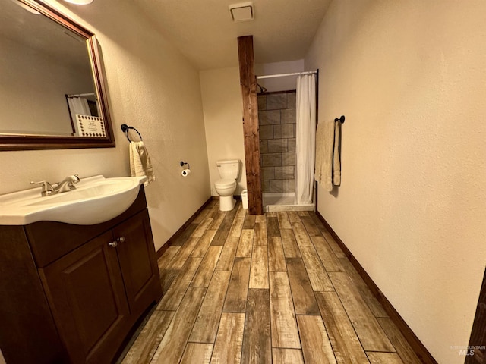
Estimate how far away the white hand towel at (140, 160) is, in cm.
145.9
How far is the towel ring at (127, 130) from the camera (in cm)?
147.6
